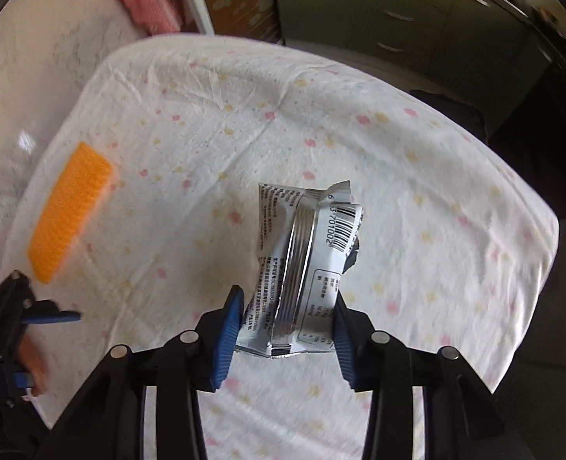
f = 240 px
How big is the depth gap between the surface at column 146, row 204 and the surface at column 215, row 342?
9.7 cm
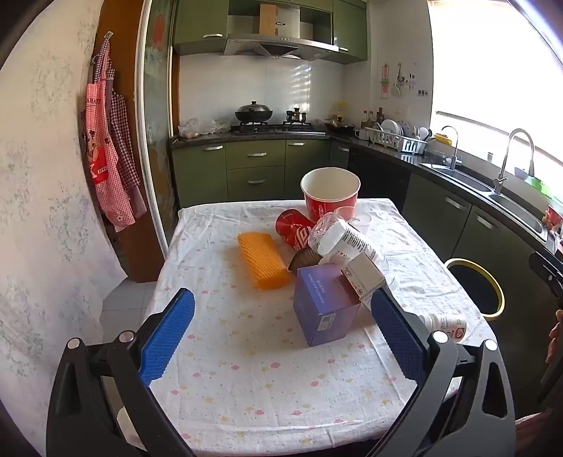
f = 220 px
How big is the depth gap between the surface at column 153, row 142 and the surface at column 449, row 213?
25.3 cm
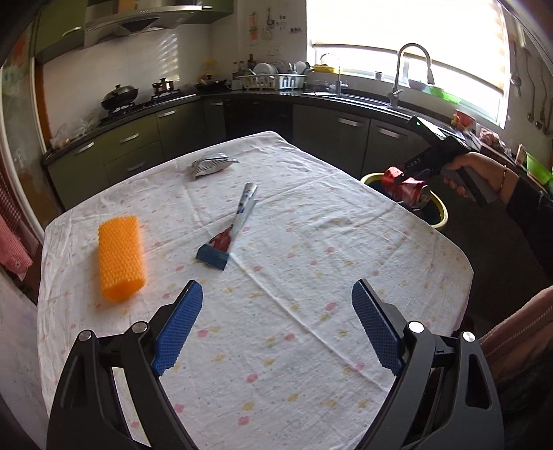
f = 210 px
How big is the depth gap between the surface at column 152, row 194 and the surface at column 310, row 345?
19.0 cm
